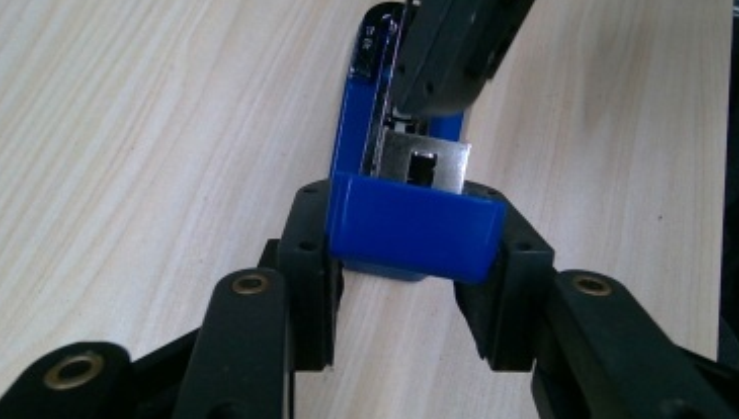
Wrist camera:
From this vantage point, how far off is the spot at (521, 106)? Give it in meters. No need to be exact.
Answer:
Approx. 0.22 m.
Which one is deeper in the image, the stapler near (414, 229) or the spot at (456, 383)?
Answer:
The spot at (456, 383).
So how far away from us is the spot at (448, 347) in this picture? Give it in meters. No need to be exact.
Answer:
Approx. 0.17 m.
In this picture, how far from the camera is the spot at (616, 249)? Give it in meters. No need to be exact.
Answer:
Approx. 0.19 m.
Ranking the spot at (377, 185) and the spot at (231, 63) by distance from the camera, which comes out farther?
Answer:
The spot at (231, 63).
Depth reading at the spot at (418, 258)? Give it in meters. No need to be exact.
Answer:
Approx. 0.08 m.
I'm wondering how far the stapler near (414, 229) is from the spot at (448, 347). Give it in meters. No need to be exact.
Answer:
Approx. 0.11 m.
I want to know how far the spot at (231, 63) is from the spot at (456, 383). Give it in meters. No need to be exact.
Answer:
Approx. 0.18 m.
